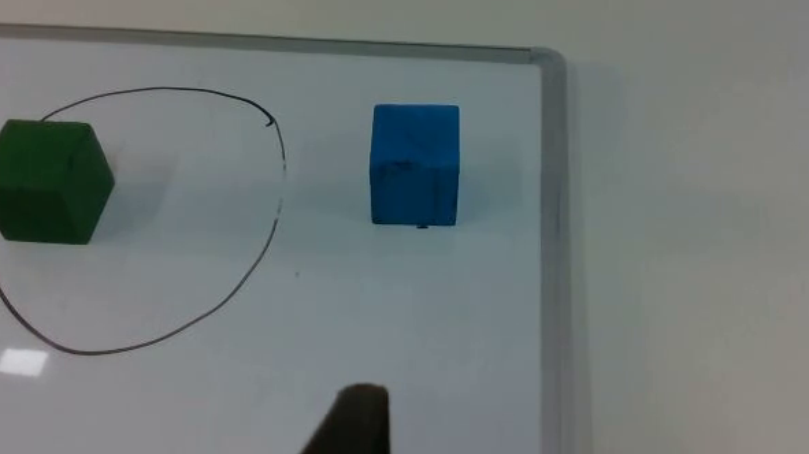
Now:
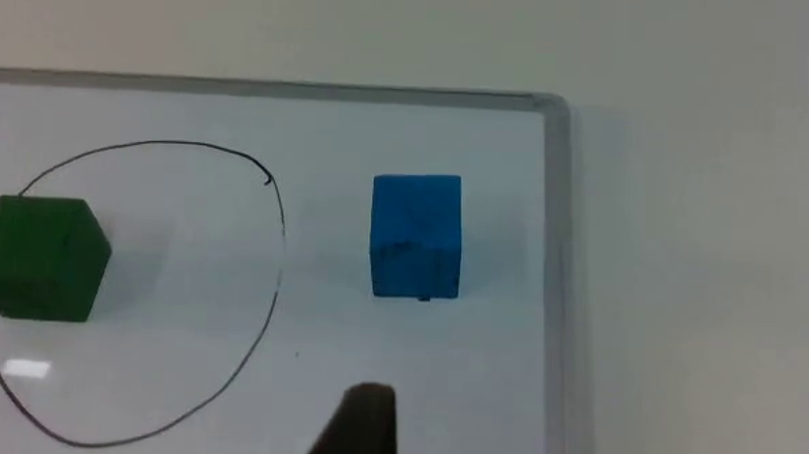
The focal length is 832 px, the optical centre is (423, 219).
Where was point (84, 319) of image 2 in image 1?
[85, 242]
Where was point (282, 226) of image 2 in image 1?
[283, 162]
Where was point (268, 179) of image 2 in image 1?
[270, 121]
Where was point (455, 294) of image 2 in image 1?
[453, 221]
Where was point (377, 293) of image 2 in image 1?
[376, 220]
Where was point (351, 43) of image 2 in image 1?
[352, 4]
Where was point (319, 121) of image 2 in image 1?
[320, 70]
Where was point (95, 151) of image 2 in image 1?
[99, 94]
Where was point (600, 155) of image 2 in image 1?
[595, 103]
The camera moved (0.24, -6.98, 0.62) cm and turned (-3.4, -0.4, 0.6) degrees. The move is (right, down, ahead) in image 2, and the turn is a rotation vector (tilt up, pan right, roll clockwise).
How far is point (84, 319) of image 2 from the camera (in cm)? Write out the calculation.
Same point in image 1: (85, 242)
Lens distortion: small
Without the rotation = (85, 242) rotated by (3.4, 0.4, -0.6) degrees = (92, 196)
Shift in y = 196 - 319 = -123 px
Pixels from centre = 196 - 219 = -23 px
Depth = (focal length × move down - pixels from centre × move ahead) / shift = (832 × (-6.98) - (-23) × 0.62) / (-123) = (-5807.36 - (-14.26)) / (-123) = -5793.1 / (-123) = 47.1 cm
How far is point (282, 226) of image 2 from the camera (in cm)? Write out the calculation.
Same point in image 1: (283, 162)
Lens distortion: small
Without the rotation = (283, 162) rotated by (3.4, 0.4, -0.6) degrees = (287, 114)
Shift in y = 114 - 226 = -112 px
Pixels from centre = 114 - 219 = -105 px
Depth = (focal length × move down - pixels from centre × move ahead) / shift = (832 × (-6.98) - (-105) × 0.62) / (-112) = (-5807.36 - (-65.1)) / (-112) = -5742.26 / (-112) = 51.3 cm
